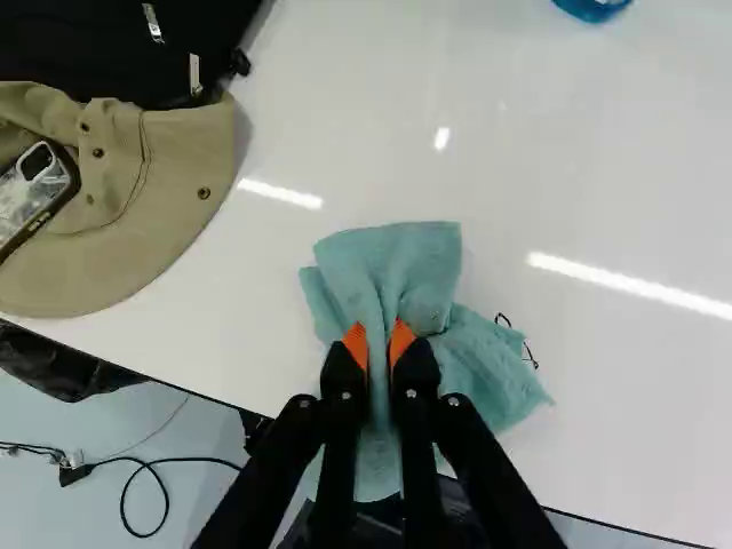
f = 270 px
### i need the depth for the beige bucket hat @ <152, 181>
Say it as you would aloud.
twenty-six centimetres

